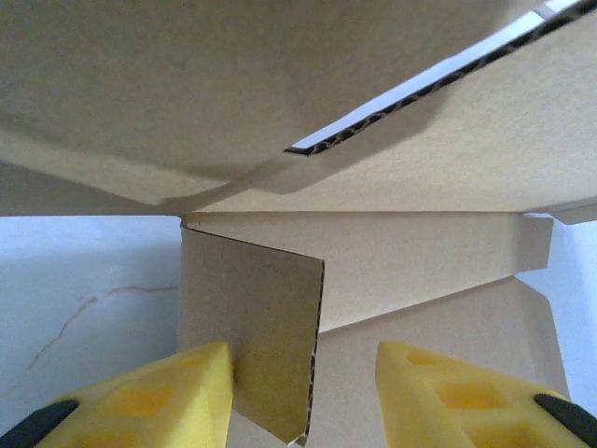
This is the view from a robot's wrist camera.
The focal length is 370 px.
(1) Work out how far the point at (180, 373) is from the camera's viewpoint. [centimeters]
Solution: It's roughly 7.4 cm from the lens.
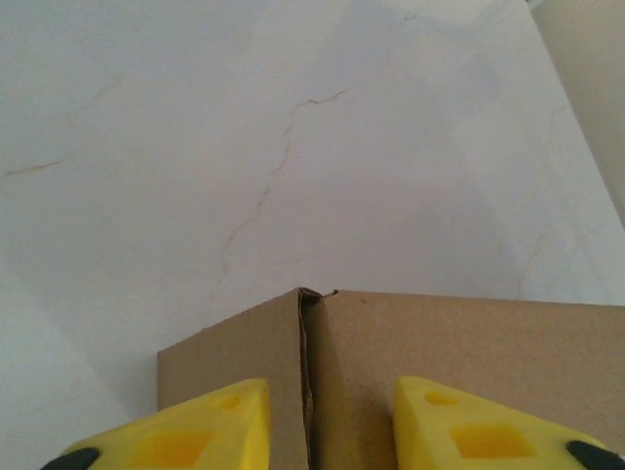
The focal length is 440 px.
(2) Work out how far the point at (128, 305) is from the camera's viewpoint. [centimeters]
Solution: It's roughly 23.2 cm from the lens.
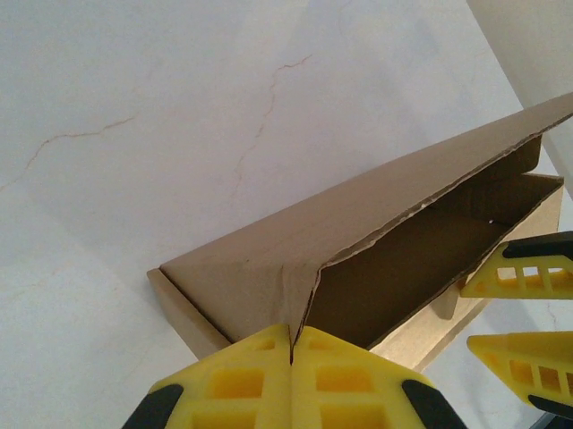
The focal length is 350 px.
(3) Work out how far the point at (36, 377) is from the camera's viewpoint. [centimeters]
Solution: It's roughly 22.6 cm from the lens.
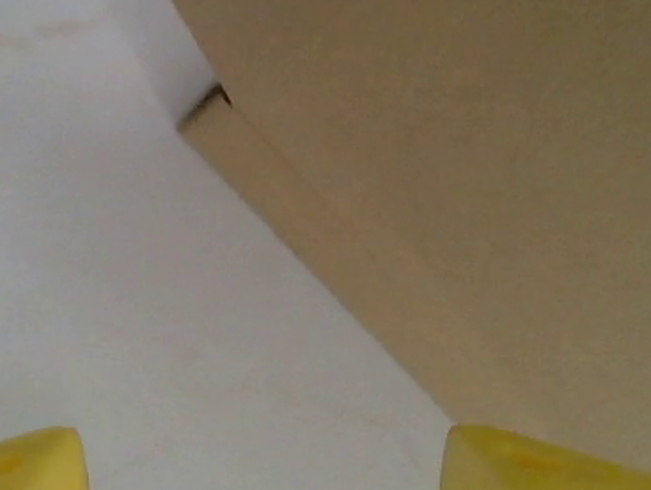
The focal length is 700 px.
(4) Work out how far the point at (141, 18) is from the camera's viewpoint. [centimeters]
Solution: It's roughly 27.0 cm from the lens.
